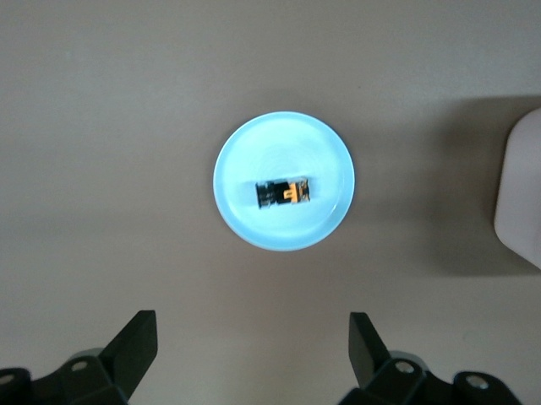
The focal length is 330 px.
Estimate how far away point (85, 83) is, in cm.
41.5
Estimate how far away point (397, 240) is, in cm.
47.6
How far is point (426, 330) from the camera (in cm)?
51.7
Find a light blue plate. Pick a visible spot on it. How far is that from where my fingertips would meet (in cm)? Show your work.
Where the fingertips would meet: pixel (252, 329), depth ≈ 16.4 cm
Light blue plate: pixel (279, 145), depth ≈ 43.2 cm
Forward = object depth − fingertip depth = 43.2 − 16.4 = 26.8 cm
Right of the fingertips ≈ 1.8 cm
Down from the fingertips ≈ -14.2 cm
Straight-line distance = √(forward² + right² + down²) = √(26.8² + 1.8² + (-14.2)²) = 30.4 cm
